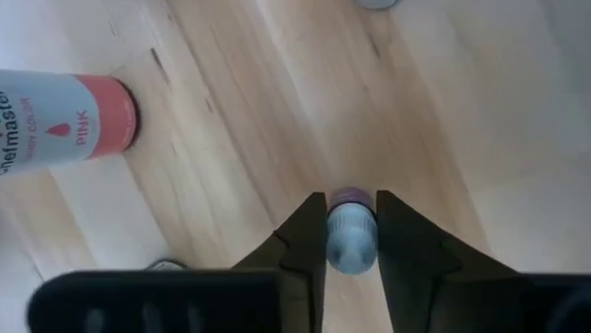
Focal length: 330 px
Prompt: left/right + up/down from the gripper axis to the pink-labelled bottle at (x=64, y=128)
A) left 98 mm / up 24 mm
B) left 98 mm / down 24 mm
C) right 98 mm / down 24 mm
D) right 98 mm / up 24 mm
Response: A

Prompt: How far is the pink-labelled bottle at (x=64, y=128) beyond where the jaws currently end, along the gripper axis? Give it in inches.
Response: 0.4 in

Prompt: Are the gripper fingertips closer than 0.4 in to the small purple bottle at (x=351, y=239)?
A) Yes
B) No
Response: B

